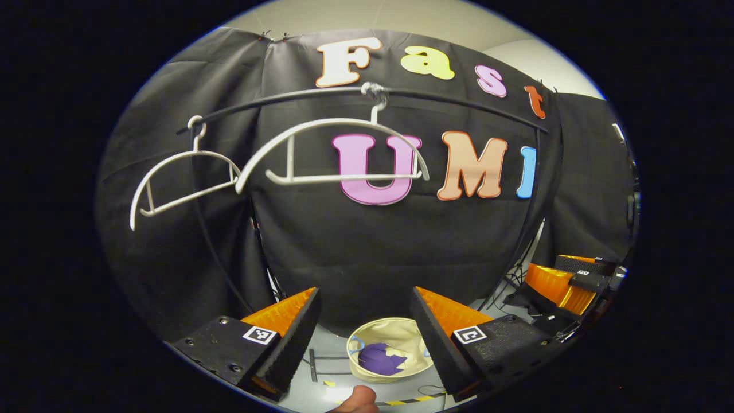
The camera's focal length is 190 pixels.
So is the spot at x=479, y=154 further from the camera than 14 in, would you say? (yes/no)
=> yes
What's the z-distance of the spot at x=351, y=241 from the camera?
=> 26.6 in
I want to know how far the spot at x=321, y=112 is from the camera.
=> 21.6 in
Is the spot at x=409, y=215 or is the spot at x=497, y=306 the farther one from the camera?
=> the spot at x=497, y=306
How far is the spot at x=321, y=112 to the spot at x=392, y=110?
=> 9.7 in
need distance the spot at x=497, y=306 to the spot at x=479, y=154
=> 53.6 in
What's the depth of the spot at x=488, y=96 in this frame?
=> 19.7 in
